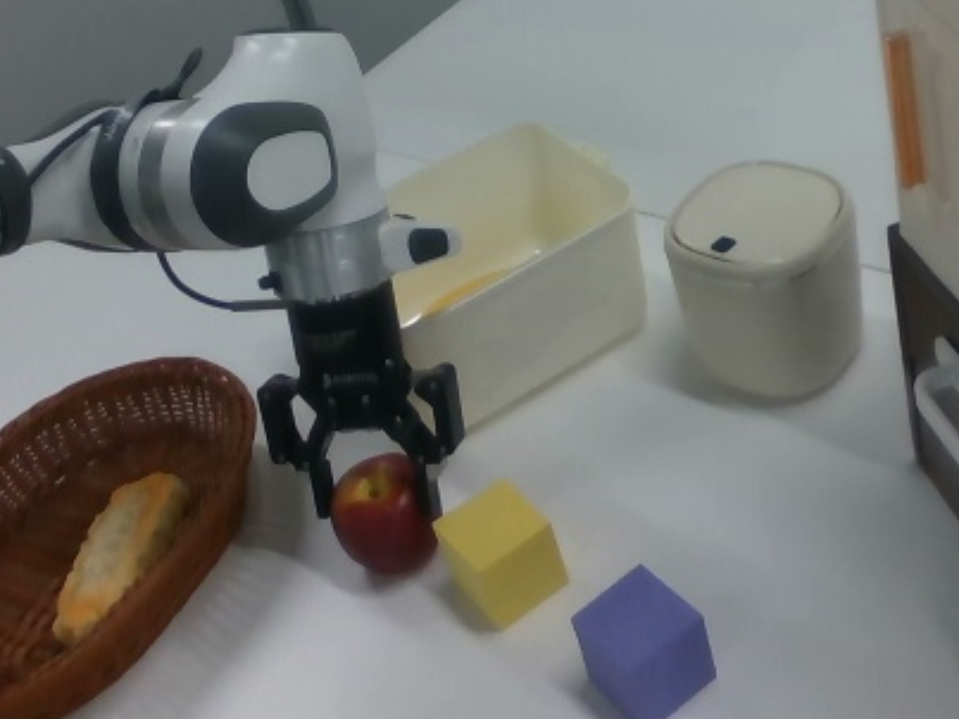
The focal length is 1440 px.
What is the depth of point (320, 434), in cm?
101.3
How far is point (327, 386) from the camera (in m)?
1.009
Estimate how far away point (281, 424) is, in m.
1.025
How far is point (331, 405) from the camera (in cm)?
100.3
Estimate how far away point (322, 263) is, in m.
0.952
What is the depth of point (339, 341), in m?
0.970
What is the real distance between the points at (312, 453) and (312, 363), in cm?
8.4
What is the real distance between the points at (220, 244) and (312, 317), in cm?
11.4
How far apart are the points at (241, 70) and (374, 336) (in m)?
0.203
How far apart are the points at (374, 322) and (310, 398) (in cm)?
8.4
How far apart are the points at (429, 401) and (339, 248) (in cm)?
12.7
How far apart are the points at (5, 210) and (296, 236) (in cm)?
18.2
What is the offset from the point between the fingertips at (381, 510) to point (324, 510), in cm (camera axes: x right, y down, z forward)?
-4.1, 0.0, -0.1
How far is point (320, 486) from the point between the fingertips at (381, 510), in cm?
4.8
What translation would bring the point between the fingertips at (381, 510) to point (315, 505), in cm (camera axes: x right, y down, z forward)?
-4.9, -0.2, 0.4
